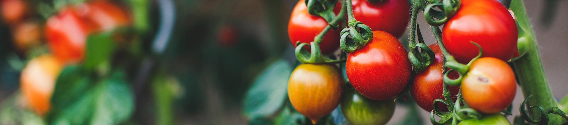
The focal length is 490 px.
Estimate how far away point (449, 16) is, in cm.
24.0
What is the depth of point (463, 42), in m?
0.232
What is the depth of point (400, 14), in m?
0.274
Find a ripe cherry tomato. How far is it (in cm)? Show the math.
Position in the image: (379, 67)
Edges: (364, 96), (394, 37)
Size in the image = √((394 − 364)² + (96 − 37)²) = 66 px
Physical size ≈ 3.4 cm
Distance from the camera = focal length × physical size ÷ size in the image = 490 × 3.4 ÷ 66 = 25.2 cm
